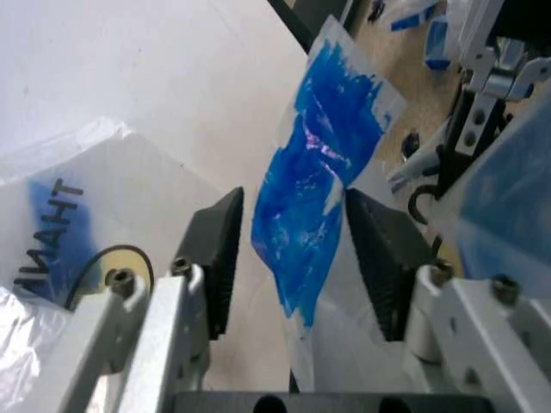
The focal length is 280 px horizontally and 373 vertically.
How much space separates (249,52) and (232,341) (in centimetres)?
39.1

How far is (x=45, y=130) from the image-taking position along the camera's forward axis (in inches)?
12.27

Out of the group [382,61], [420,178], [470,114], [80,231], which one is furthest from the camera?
[382,61]

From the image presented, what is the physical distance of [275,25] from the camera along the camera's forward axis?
58.9 cm

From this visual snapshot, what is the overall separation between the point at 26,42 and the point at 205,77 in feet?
0.731

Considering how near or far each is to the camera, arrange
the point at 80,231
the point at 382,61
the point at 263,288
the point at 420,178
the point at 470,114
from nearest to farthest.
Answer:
1. the point at 470,114
2. the point at 420,178
3. the point at 80,231
4. the point at 263,288
5. the point at 382,61

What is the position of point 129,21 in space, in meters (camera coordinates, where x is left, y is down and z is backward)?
(0.201, -0.200, -0.388)

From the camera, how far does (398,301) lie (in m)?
0.091

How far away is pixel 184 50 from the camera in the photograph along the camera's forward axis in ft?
1.444

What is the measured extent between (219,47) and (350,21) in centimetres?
66.2

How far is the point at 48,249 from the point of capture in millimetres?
292

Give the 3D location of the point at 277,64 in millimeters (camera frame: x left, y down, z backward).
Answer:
(-10, -228, -577)

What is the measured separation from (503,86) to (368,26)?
880 mm

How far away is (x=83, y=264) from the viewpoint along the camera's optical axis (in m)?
0.310

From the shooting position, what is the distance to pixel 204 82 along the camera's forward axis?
45.6 cm

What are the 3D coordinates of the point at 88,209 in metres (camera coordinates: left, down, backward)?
(0.201, -0.001, -0.303)

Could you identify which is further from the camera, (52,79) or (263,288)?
(263,288)

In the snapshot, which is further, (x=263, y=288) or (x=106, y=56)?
(x=263, y=288)

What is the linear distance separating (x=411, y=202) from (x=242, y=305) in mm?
307

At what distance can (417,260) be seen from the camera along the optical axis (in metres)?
0.091

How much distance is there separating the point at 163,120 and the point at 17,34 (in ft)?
0.537

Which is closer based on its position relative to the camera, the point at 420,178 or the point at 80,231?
the point at 420,178

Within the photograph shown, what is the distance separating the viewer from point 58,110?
32.2cm
